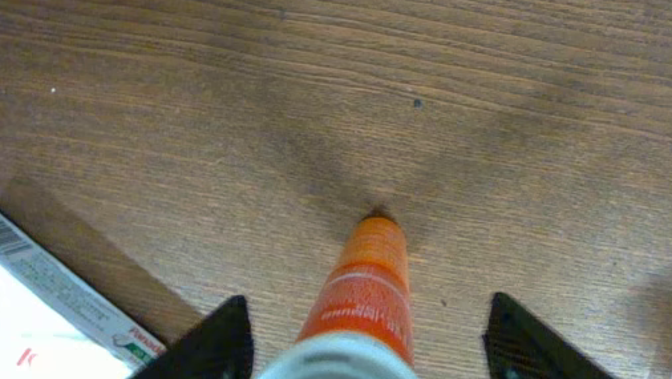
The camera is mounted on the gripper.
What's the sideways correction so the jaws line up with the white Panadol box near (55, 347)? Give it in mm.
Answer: Should be 142 millimetres left.
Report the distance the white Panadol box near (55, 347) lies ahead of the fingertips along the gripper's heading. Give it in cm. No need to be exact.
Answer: About 6 centimetres.
